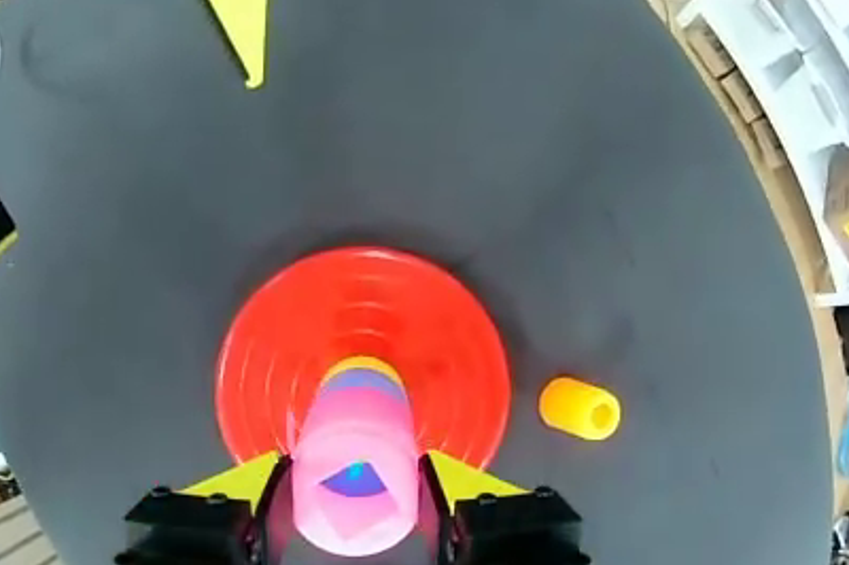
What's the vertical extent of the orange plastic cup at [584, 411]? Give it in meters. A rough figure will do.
0.05 m.
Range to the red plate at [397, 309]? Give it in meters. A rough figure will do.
0.24 m.
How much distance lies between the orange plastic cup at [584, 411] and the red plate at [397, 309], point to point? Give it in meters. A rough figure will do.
0.12 m.
